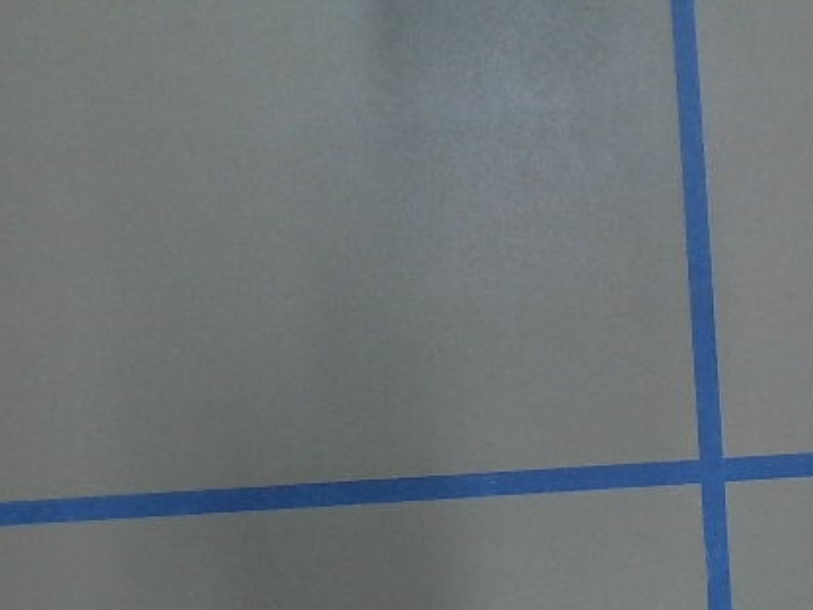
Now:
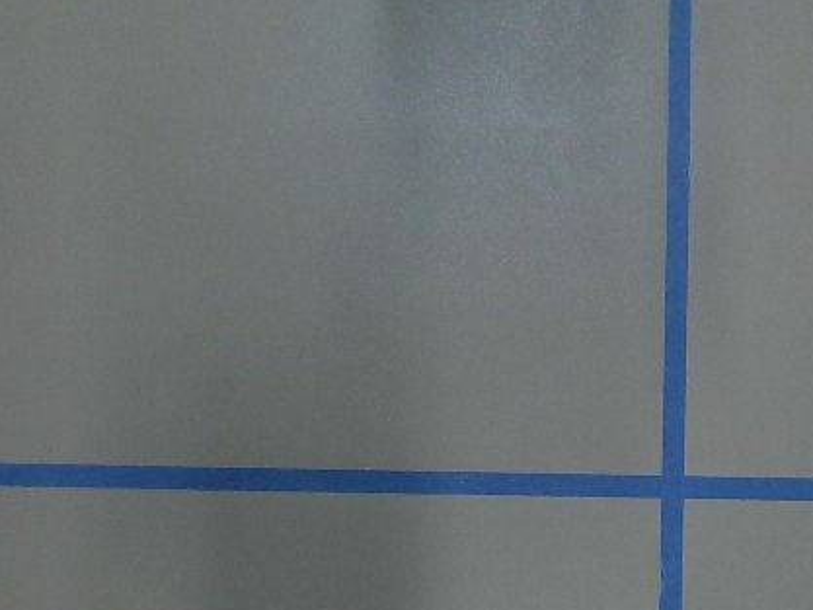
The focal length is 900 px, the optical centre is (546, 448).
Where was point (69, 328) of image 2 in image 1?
[79, 357]
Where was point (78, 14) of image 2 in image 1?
[62, 34]
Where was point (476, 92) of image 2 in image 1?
[475, 77]
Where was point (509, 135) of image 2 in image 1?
[513, 119]
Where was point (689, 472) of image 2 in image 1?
[728, 454]
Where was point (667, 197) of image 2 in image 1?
[682, 169]
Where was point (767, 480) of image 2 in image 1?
[810, 456]
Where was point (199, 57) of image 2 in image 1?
[188, 67]
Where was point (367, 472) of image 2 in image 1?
[394, 480]
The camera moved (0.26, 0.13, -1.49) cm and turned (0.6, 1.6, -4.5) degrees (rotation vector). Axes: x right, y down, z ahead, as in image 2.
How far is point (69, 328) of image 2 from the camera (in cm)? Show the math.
In image 1: (79, 357)
Lens distortion: small
Without the rotation = (79, 357) rotated by (-0.6, -1.6, 4.5) degrees = (56, 327)
Parallax in x = 56 - 69 = -13 px
Pixels from centre = 56 - 546 = -490 px
Depth = (focal length * move right - pixels from centre * move ahead) / parallax = (900 * 0.26 - (-490) * (-1.49)) / (-13) = (234 - 730.1) / (-13) = -496.1 / (-13) = 38.2 cm
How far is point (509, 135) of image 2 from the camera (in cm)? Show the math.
In image 1: (513, 119)
Lens distortion: small
Without the rotation = (513, 119) rotated by (-0.6, -1.6, 4.5) degrees = (513, 127)
Parallax in y = 127 - 135 = -8 px, too small to triangulate
Depth: about 39.9 cm
